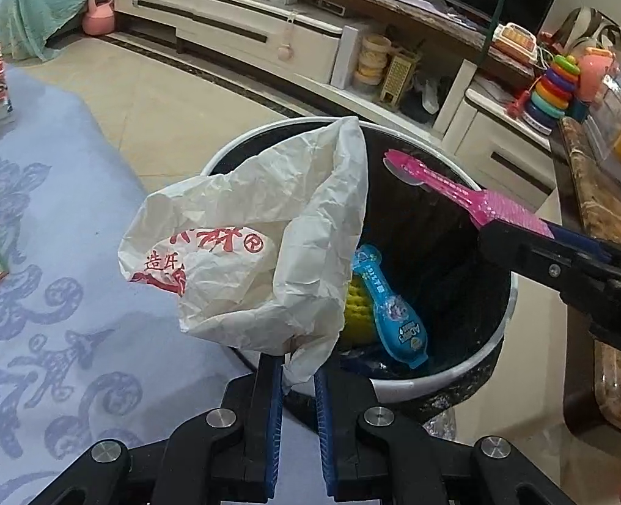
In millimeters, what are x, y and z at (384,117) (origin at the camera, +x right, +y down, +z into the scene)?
(239, -430, 1172)

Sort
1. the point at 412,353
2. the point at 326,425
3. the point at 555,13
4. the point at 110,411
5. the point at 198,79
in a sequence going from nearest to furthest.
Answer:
the point at 326,425, the point at 110,411, the point at 412,353, the point at 555,13, the point at 198,79

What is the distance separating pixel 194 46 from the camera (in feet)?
4.480

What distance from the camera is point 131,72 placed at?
50.91 inches

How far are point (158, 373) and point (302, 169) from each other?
11.8 centimetres

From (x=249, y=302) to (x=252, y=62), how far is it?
4.485 feet

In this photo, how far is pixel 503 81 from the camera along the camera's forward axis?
97.5cm

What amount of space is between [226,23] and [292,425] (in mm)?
1397

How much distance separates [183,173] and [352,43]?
65.0cm

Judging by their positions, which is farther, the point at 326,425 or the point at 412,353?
the point at 412,353

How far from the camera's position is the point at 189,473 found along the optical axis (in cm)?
6.1

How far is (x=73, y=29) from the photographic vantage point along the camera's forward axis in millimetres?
1423

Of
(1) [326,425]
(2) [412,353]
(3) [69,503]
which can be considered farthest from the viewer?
(2) [412,353]

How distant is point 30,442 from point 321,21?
4.104 ft

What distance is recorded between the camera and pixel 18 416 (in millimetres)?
129

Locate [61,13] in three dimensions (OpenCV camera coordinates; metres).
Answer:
(-1.083, -1.050, 1.187)

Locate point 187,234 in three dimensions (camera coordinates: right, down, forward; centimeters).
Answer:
(-3.4, -0.5, 10.5)

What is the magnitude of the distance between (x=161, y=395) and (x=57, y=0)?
71.15 inches

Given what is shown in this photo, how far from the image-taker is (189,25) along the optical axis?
4.164ft

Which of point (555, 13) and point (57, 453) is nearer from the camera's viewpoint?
point (57, 453)

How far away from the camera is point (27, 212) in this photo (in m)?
0.192

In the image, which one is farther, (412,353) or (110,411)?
(412,353)

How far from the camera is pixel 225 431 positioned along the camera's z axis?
0.073m
